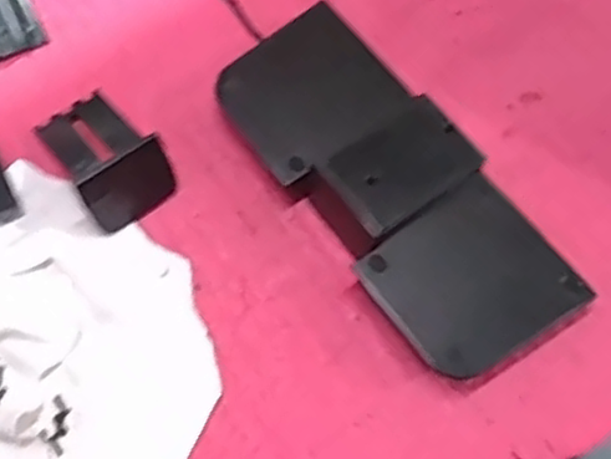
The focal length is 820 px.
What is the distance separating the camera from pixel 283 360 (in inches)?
12.86

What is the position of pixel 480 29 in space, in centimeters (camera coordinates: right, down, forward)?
(8.2, -9.3, 38.5)

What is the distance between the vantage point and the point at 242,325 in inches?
12.97

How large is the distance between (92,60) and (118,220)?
84mm

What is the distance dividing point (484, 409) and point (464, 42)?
0.543 ft

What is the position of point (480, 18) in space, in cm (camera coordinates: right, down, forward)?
(8.2, -9.9, 38.6)

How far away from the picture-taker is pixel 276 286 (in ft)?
1.103

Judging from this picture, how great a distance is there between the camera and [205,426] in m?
0.315

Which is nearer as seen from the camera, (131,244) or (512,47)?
(131,244)

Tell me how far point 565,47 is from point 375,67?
0.095m

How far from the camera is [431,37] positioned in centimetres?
38.3

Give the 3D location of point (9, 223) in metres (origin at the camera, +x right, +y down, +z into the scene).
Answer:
(-0.121, -0.002, 0.331)

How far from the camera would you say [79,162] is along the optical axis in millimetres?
334

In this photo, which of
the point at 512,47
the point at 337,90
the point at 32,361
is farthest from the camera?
the point at 512,47

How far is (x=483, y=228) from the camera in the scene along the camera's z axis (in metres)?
0.329

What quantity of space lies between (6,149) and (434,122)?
0.590ft

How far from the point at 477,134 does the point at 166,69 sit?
14.2 cm

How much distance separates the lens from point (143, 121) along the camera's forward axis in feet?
1.168

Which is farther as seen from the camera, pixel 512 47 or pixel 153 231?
pixel 512 47

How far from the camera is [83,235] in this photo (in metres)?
0.332

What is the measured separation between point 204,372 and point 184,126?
10.7cm

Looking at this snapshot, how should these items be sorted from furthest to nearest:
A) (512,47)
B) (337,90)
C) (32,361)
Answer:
(512,47)
(337,90)
(32,361)
